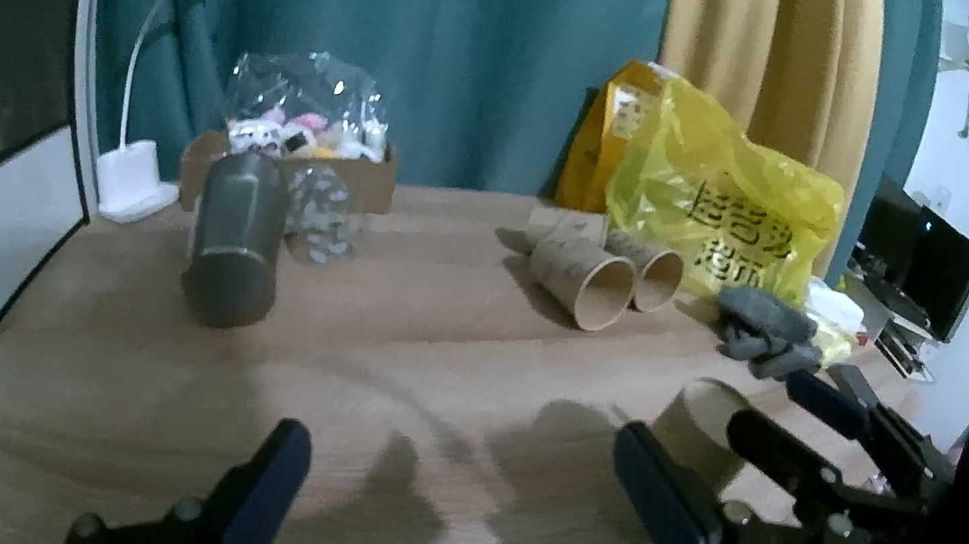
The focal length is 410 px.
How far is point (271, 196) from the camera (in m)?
0.305
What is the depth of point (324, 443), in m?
0.215
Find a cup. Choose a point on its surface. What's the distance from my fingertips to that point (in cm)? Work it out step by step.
Where the fingertips would meet: pixel (458, 424), depth ≈ 13.1 cm
Cup: pixel (588, 275), depth ≈ 32.0 cm
Ahead = object depth − fingertip depth = 32.0 − 13.1 = 18.9 cm
Right of the fingertips ≈ 10.5 cm
Down from the fingertips ≈ -6.9 cm
Straight-line distance = √(ahead² + right² + down²) = √(18.9² + 10.5² + (-6.9)²) = 22.7 cm
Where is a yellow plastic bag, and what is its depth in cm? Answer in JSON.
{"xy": [748, 215], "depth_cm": 42.7}
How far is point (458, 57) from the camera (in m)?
0.495
